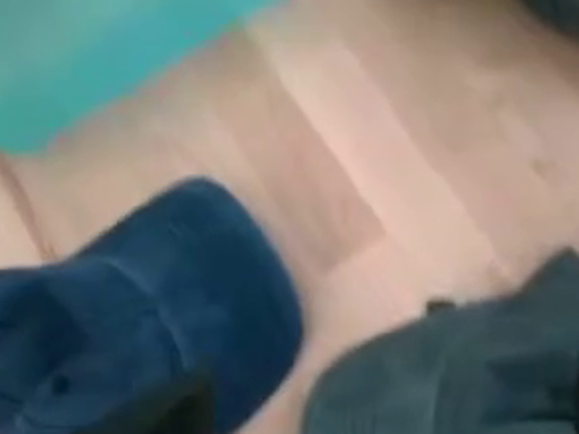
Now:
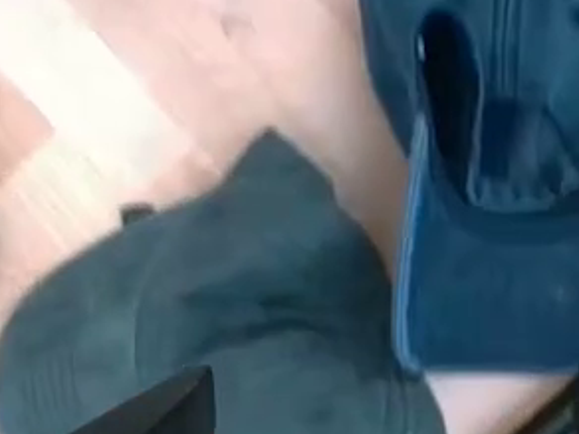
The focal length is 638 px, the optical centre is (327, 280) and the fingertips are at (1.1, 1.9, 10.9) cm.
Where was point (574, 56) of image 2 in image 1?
out of view
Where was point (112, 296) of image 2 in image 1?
[418, 368]
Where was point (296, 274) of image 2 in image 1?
out of view
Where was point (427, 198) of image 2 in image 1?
out of view
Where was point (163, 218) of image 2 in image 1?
[465, 312]
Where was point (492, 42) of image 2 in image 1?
out of view
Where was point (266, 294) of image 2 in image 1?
[556, 386]
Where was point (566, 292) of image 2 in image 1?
out of view
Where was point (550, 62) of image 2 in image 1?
out of view
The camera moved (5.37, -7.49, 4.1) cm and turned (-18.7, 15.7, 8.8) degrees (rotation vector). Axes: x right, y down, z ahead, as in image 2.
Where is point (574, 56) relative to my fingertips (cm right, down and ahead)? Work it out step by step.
In image 1: out of view, so can't triangulate
Estimated depth ≈ 31.0 cm
Right of the camera ≈ 12.1 cm
Down from the camera ≈ -11.0 cm
Offset = (right, down, depth) - fingertips = (12.1, -11.0, 31.0) - (1.1, 1.9, 10.9) = (11.0, -12.9, 20.1) cm
Would closing now pinch that exact spot? no
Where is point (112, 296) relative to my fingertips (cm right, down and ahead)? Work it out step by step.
In image 1: (418, 368)
Lens distortion: small
Corrected for the turn = (418, 368) rotated by (18.7, -15.7, -8.8) degrees = (237, 156)
Shift in y = 156 - 296 = -140 px
Pixels from centre = 156 - 280 = -124 px
Depth = (focal length * move down - pixels from centre * move ahead) / shift = (638 * (-7.49) - (-124) * 4.1) / (-140) = (-4778.62 - (-508.4)) / (-140) = -4270.22 / (-140) = 30.5 cm
Right of the camera = (x - centre x) * depth / focal length = (112 - 327) * 30.5 / 638 = -10.3 cm
Down from the camera = (y - centre y) * depth / focal length = (296 - 280) * 30.5 / 638 = 0.8 cm
Offset = (right, down, depth) - fingertips = (-10.3, 0.8, 30.5) - (1.1, 1.9, 10.9) = (-11.4, -1.1, 19.6) cm
Would closing now pinch that exact spot? no
